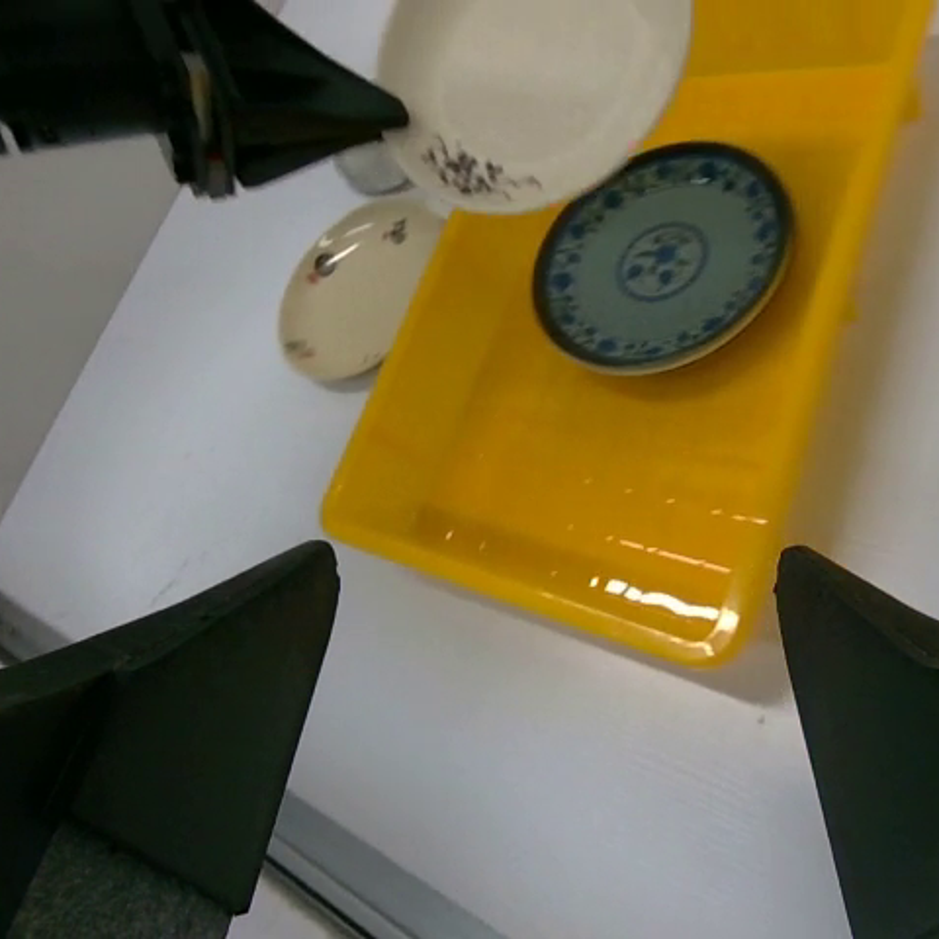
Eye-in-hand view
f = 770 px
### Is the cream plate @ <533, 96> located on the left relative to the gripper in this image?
Yes.

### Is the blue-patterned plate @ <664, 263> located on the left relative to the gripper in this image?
No.

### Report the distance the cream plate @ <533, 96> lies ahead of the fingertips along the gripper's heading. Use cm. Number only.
26.6

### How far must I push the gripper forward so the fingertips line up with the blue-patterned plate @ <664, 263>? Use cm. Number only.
28.3

